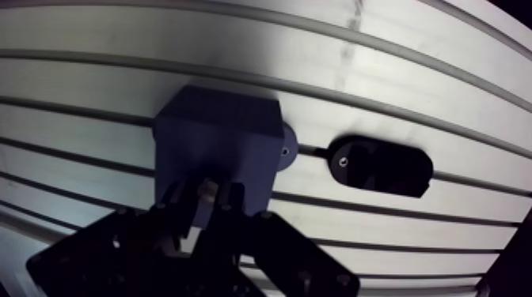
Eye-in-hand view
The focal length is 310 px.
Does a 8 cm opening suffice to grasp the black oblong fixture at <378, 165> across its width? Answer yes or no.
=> yes
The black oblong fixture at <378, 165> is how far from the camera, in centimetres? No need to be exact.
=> 24
